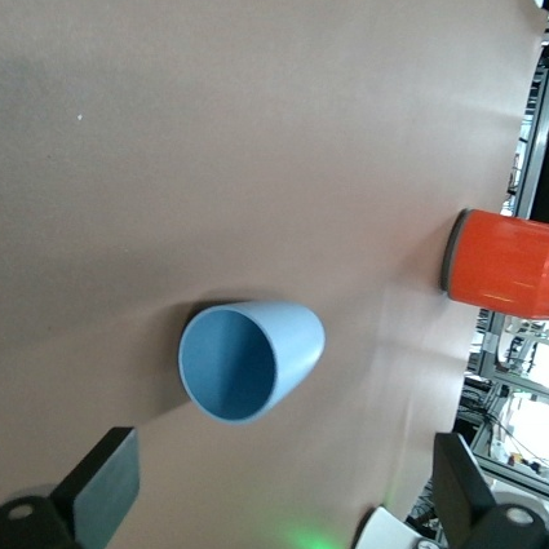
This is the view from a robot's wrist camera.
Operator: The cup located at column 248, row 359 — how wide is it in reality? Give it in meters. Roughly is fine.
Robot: About 0.10 meters.
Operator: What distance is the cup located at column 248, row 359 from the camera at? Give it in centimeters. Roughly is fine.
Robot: About 38 centimeters.
